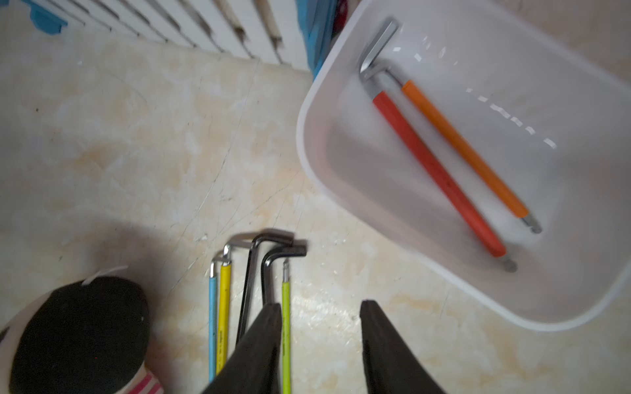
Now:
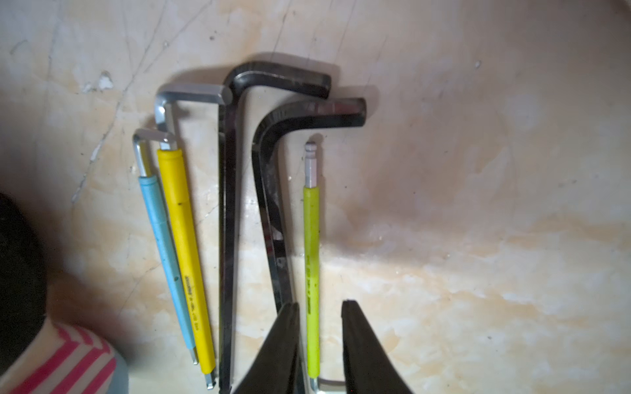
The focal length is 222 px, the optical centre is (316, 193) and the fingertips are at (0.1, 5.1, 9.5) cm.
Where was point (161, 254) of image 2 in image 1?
[209, 318]
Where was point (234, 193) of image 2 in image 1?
[250, 284]
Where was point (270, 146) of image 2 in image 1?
[268, 264]
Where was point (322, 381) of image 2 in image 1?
out of view
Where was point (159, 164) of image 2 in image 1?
[220, 271]
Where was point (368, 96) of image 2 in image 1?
[307, 244]
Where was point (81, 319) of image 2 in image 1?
[149, 365]
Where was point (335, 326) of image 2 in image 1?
[299, 368]
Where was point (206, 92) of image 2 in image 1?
[246, 245]
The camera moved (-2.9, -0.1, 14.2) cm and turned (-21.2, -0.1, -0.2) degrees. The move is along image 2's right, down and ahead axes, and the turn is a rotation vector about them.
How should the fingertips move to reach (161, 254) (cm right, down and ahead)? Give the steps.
Same point in image 1: (209, 318)
Lens distortion: small
With the camera's turn undone = (209, 318) rotated by (21.2, 0.1, 0.2) degrees = (222, 225)
Parallax in x = 222 - 161 = 61 px
Pixels from centre = 222 - 316 = -94 px
Depth = (focal length · move right - pixels from centre · move ahead) / parallax = (222 · (-2.9) - (-94) · 14.2) / 61 = (-643.8 - (-1334.8)) / 61 = 691 / 61 = 11.3 cm
Right of the camera ≈ -8.0 cm
Down from the camera ≈ 2.9 cm
Offset = (right, down, depth) - fingertips = (-8.0, 2.9, 11.3) - (0.1, 5.1, 9.5) = (-8.1, -2.2, 1.8) cm
Between the fingers? no
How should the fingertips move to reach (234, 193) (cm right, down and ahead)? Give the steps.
Same point in image 1: (250, 284)
Lens distortion: small
With the camera's turn undone = (250, 284) rotated by (21.2, 0.1, 0.2) degrees = (255, 197)
Parallax in x = 255 - 234 = 21 px
Pixels from centre = 255 - 316 = -61 px
Depth = (focal length · move right - pixels from centre · move ahead) / parallax = (222 · (-2.9) - (-61) · 14.2) / 21 = (-643.8 - (-866.2)) / 21 = 222.4 / 21 = 10.6 cm
Right of the camera = (x - centre x) · depth / focal length = (234 - 316) · 10.6 / 222 = -3.9 cm
Down from the camera = (y - centre y) · depth / focal length = (193 - 193) · 10.6 / 222 = 0.0 cm
Offset = (right, down, depth) - fingertips = (-3.9, 0.0, 10.6) - (0.1, 5.1, 9.5) = (-4.0, -5.1, 1.1) cm
Between the fingers? no
